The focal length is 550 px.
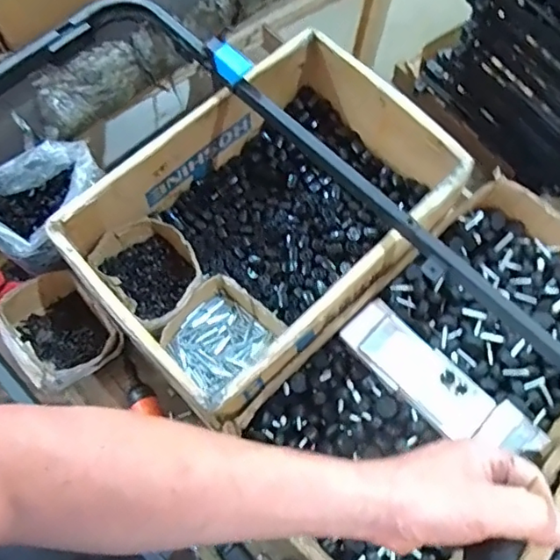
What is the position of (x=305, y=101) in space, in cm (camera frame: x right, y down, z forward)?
(4.4, -31.3, 96.3)

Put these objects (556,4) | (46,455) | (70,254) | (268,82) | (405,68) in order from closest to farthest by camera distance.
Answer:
(46,455)
(70,254)
(268,82)
(556,4)
(405,68)

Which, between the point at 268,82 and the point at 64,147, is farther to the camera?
the point at 268,82

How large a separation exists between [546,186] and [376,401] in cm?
116.2

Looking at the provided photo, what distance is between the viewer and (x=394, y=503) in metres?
0.358

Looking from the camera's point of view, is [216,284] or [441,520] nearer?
[441,520]

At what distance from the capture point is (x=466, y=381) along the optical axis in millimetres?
769

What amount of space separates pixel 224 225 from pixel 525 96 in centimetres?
118.3

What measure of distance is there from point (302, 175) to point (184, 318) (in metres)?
0.326

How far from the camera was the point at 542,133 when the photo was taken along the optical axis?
1613mm

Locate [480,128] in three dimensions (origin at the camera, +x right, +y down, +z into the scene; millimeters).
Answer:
(624, -471, 1711)

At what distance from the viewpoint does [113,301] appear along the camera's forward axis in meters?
0.710

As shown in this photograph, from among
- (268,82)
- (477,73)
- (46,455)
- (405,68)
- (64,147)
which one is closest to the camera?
(46,455)

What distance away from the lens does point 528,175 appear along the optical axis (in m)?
1.661

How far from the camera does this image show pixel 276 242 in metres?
0.914

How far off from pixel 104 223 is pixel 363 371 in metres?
0.434

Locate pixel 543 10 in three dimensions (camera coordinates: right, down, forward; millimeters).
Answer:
(731, -748, 1523)

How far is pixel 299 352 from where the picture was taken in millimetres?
731

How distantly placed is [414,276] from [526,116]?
1.041 meters

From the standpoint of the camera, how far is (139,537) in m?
0.359

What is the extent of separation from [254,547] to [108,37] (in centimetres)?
78.7

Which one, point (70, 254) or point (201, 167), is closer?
point (70, 254)

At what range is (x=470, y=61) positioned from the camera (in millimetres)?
1550
